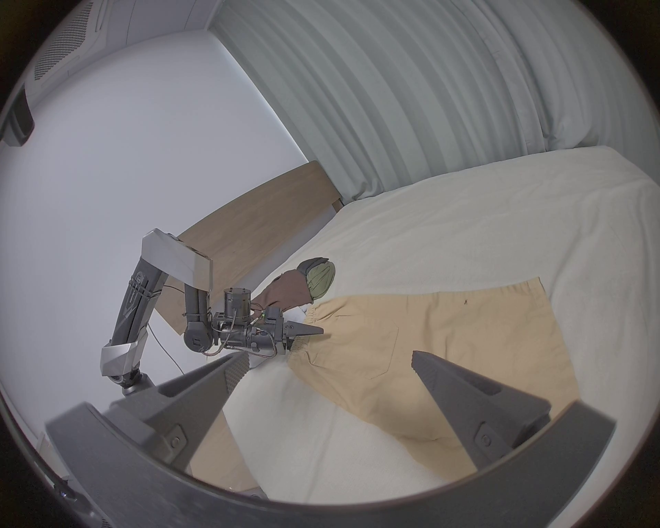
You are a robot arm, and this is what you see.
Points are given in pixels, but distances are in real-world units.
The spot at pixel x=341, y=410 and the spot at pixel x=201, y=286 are 33.0 cm apart.
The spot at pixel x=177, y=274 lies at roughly 26.6 cm from the camera.
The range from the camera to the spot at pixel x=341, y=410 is 24.0 cm.
